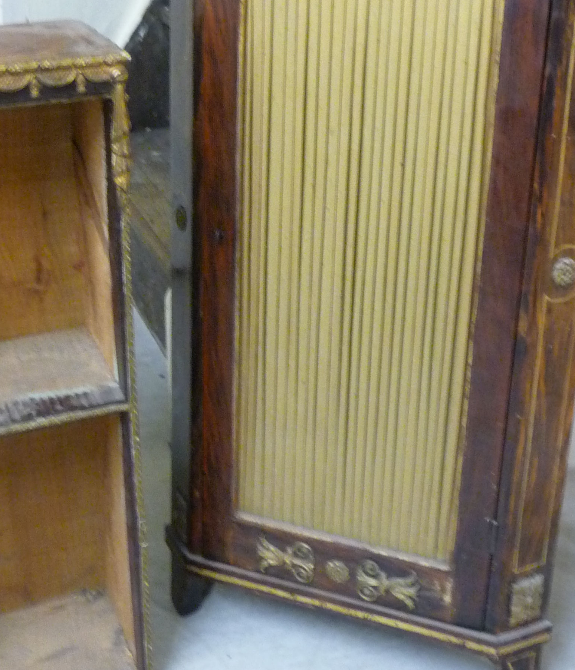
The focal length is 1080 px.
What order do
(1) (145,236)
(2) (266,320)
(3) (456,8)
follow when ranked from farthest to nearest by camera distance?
(1) (145,236) > (2) (266,320) > (3) (456,8)

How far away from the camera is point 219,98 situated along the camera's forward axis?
137cm

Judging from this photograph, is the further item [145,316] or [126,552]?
[145,316]

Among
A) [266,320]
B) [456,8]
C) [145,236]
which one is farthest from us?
[145,236]

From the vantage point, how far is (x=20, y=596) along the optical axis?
67.2 inches

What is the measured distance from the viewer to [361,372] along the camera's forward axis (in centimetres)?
146

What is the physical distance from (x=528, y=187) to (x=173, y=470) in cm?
69

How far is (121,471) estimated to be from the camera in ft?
4.87

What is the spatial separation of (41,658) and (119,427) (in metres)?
0.40

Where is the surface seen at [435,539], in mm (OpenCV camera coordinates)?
(203, 280, 1519)

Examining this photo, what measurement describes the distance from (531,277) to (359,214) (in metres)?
0.22

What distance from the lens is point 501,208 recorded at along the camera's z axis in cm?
132

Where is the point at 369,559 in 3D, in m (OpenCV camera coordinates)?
(0.11, 0.31, 1.55)

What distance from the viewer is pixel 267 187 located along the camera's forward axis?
55.2 inches

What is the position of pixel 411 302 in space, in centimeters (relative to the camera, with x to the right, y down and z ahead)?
(16, -4, 140)

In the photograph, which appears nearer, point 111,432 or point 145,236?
point 111,432

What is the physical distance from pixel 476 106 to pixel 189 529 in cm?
76

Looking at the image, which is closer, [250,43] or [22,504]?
[250,43]

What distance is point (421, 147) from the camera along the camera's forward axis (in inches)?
52.1

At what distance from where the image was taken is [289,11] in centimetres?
131

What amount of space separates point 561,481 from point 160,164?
135cm

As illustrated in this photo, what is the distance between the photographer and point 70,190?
149cm

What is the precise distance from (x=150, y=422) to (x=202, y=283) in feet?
2.64
